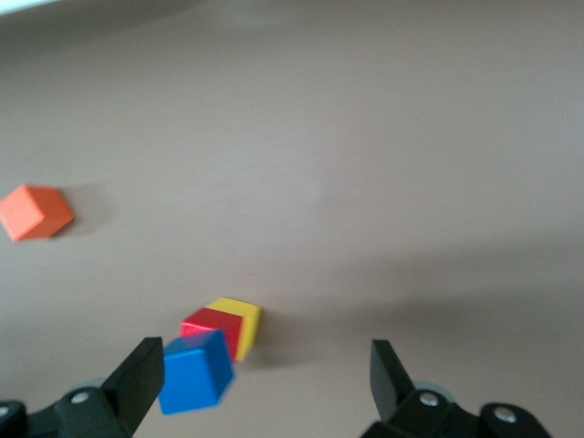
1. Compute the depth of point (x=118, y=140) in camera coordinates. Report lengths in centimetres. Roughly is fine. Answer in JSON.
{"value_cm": 43}
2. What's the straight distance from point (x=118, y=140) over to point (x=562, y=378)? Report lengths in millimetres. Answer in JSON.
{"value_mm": 572}
